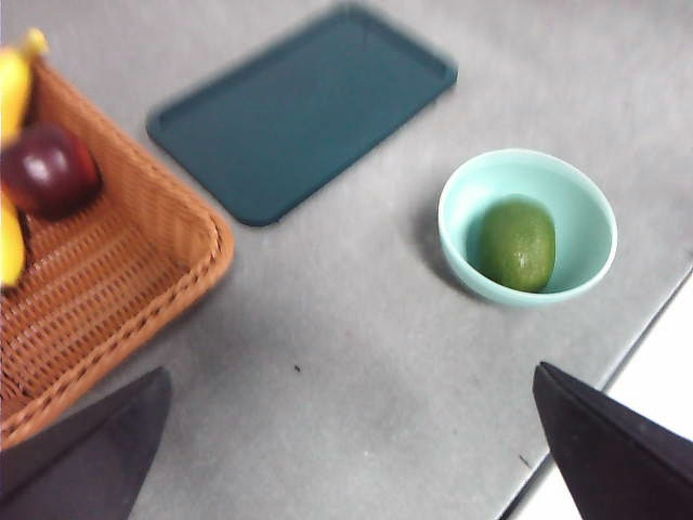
is the bowl at (465, 195) more distant from the lens than the avocado at (520, 243)
=> Yes.
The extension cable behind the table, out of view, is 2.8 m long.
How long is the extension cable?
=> 2.8 m
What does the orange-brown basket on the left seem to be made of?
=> Woven wicker or a wicker-like material
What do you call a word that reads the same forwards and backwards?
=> A palindrome
How far is pixel (400, 210) to the bowl at (465, 195)? I need it in millimetres. Answer in a sentence.
=> The real-world distance between pixel (400, 210) and the bowl at (465, 195) is approximately 55 mm.
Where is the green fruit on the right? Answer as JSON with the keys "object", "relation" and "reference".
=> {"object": "green fruit", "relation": "in", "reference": "light turquoise bowl"}
Find the distance between pixel (305, 223) and the camera. I need it in millimetres. Answer in a sentence.
=> The range from the camera to pixel (305, 223) is 398 mm.
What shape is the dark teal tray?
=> It is a rectangle with rounded corners.
